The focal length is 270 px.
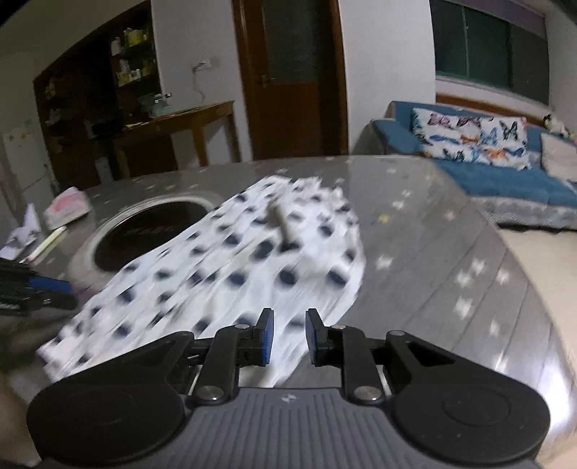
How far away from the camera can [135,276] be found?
0.976 ft

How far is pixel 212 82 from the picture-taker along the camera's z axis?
1950 millimetres

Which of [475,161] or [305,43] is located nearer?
[475,161]

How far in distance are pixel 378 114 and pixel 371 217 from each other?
77.98 inches

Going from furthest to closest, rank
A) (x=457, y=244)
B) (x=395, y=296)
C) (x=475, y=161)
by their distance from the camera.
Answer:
(x=475, y=161) → (x=457, y=244) → (x=395, y=296)

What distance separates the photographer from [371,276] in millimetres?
298

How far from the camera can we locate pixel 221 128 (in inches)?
86.69

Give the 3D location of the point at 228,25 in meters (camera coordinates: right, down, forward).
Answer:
(-0.492, -1.886, 1.625)

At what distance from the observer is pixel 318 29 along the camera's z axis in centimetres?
173.7

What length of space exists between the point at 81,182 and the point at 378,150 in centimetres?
364.7

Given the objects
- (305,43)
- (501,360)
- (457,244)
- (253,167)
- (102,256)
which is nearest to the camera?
(501,360)

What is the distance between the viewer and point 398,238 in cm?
34.9

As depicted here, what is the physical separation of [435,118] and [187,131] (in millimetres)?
2176

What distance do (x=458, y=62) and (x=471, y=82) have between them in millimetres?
300

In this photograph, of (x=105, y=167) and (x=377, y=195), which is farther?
(x=105, y=167)

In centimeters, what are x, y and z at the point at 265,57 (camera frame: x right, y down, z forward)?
(-19.6, -173.0, 195.7)

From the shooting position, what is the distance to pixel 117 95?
206.3cm

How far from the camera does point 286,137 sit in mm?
2377

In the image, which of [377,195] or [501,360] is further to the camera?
[377,195]

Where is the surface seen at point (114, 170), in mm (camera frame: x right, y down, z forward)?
(-2464, -1130, 3137)

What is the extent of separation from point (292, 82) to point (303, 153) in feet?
2.323

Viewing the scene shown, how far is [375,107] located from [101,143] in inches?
139.13

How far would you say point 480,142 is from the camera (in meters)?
1.601
